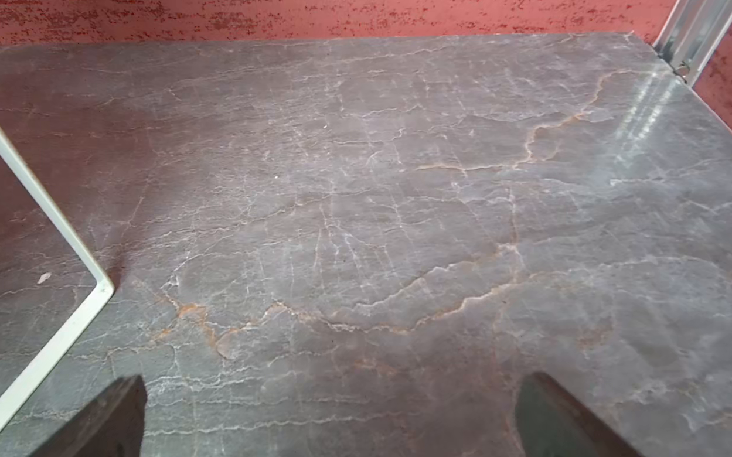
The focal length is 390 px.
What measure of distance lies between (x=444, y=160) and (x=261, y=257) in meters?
0.143

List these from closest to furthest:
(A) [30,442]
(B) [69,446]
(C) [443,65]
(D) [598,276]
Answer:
(B) [69,446], (A) [30,442], (D) [598,276], (C) [443,65]

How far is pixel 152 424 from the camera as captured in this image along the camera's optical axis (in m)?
0.180

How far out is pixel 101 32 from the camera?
41.1cm

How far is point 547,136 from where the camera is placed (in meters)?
0.303

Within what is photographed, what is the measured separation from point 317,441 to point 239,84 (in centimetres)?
28.1

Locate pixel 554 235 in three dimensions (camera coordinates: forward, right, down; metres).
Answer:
(0.247, 0.109, 0.002)

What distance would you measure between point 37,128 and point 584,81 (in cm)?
47.1

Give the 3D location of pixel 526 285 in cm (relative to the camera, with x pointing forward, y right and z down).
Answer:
(22.8, 8.5, 2.6)

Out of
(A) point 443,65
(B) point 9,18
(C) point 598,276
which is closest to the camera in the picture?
(C) point 598,276

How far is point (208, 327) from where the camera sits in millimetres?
207

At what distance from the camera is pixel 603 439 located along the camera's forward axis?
8.3 cm

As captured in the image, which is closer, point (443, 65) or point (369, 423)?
point (369, 423)

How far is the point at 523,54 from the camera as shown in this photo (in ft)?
1.218

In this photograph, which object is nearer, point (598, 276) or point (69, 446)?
point (69, 446)

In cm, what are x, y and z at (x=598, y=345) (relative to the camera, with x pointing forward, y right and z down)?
(20.9, 10.9, 5.0)

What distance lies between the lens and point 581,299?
0.223 m

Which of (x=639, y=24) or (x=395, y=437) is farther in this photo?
(x=639, y=24)

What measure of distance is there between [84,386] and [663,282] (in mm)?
298

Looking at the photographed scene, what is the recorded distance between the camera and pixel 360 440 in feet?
0.592

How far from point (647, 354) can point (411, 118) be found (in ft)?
0.650

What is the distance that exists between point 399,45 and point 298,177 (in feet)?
0.638

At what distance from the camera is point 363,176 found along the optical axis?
0.276 metres
